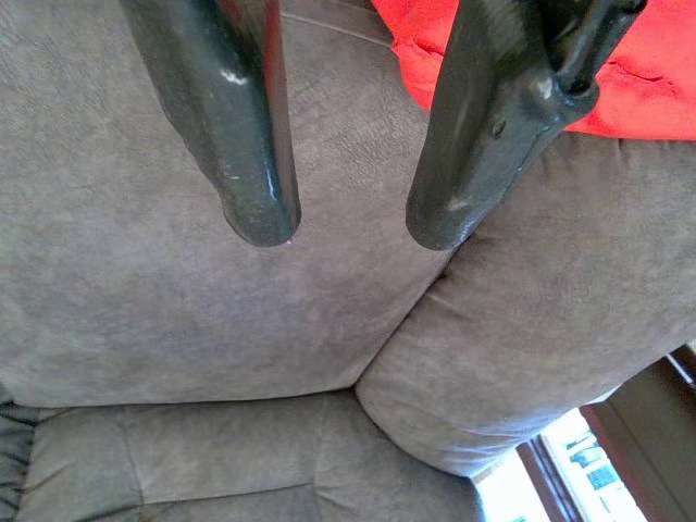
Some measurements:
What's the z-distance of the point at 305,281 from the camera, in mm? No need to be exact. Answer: Approx. 438 millimetres.
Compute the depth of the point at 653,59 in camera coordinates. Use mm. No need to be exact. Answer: Approx. 255 millimetres.
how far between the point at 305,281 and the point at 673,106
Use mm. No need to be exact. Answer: Approx. 334 millimetres.
